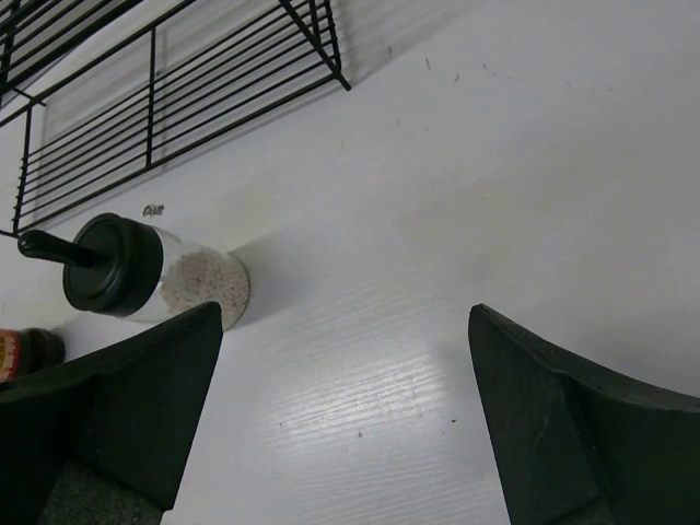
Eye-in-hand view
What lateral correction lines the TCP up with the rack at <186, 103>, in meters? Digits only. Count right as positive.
-0.171
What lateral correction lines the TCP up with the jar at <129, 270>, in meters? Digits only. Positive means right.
-0.128
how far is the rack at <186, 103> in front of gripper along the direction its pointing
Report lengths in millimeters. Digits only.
314
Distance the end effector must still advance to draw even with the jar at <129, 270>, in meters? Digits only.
0.071
